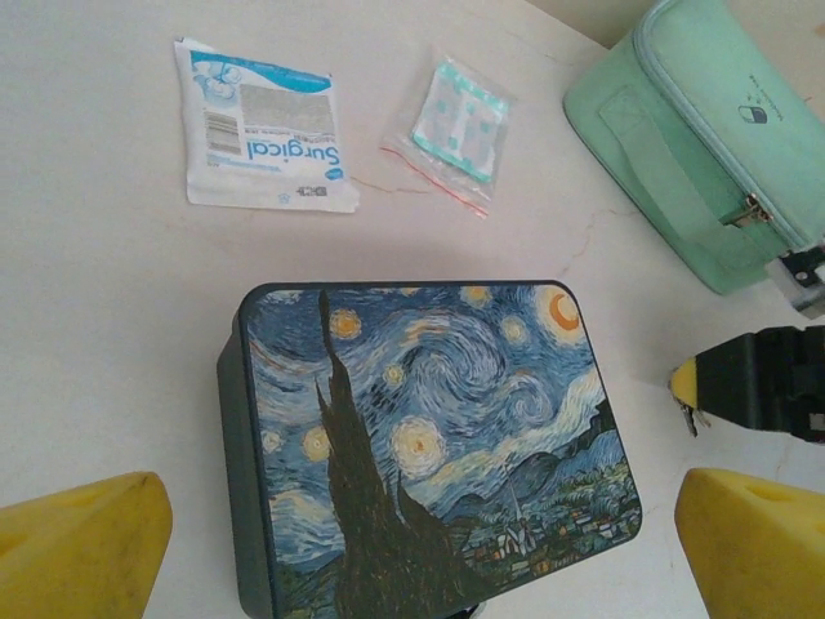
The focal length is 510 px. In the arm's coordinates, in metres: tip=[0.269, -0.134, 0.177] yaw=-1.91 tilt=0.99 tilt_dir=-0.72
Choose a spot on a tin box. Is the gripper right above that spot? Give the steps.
Tin box: pixel (426, 426)
Where the gripper would land: (287, 520)
Error right in the image ≈ 0.051 m
Error up in the image ≈ 0.035 m
Image right, in the arm's axes = (cos(yaw), sin(yaw)) = (cos(-1.91), sin(-1.91)) = (-0.333, -0.943)
Image up, in the arm's axes = (-sin(yaw), cos(yaw)) = (0.943, -0.333)
Move = error right × image right + error up × image up = 0.051 × (-0.333, -0.943) + 0.035 × (0.943, -0.333) = (0.016, -0.060) m
Goal = tip + move = (0.269, -0.134) + (0.016, -0.060) = (0.285, -0.194) m
Length of the move = √(0.016² + (-0.060)²) = 0.062 m
Lined up (within 0.02 m)? 0.062 ≥ 0.02, so no
